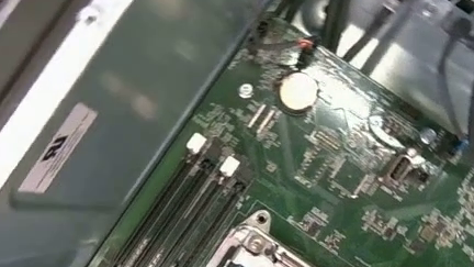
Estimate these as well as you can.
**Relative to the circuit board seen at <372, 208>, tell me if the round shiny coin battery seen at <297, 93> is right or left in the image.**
left

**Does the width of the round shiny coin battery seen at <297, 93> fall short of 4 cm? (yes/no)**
yes

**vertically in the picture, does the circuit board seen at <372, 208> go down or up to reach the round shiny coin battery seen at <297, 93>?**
up

